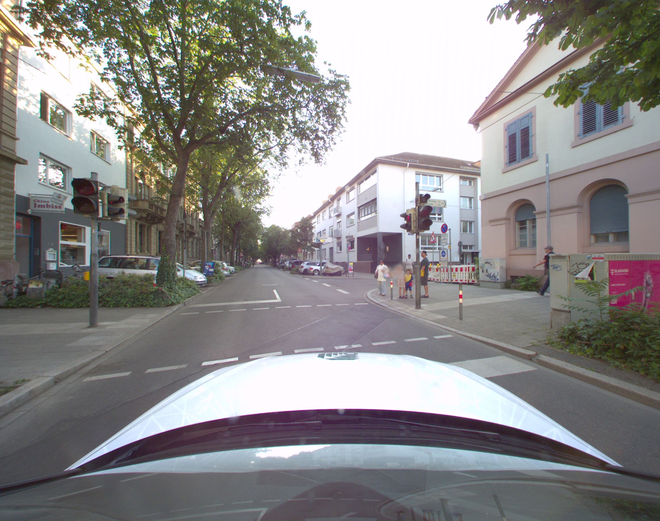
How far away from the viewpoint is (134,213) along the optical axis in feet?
20.2

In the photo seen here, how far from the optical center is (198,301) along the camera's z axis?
31.1 ft

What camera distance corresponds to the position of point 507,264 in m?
11.5

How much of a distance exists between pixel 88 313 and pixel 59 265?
8448 millimetres

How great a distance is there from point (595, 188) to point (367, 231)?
17.9m

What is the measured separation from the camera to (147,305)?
7.78 m

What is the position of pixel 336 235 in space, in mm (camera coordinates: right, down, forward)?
(297, -3356, 35968)

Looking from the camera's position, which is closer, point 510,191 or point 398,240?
point 510,191

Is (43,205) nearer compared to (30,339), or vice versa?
(30,339)

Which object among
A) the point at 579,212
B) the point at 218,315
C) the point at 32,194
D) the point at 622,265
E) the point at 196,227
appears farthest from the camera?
the point at 196,227

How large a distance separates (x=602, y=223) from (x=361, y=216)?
2032cm

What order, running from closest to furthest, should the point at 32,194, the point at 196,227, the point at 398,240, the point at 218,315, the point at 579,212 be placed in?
1. the point at 218,315
2. the point at 579,212
3. the point at 32,194
4. the point at 398,240
5. the point at 196,227

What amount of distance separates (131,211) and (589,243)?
1458 cm

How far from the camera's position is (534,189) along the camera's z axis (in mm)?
10284

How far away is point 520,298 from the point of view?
8.65 m

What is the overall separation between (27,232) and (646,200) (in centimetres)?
2332

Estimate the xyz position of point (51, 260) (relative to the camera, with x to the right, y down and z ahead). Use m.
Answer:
(-12.91, 0.08, 11.27)

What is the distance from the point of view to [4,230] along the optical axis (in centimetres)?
903

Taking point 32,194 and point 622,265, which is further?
point 32,194

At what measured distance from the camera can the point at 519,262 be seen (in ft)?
36.6

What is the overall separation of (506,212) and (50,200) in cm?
2015

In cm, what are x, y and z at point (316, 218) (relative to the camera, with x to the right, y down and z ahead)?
(-356, -786, 4834)

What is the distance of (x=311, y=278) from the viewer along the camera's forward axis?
70.1 feet
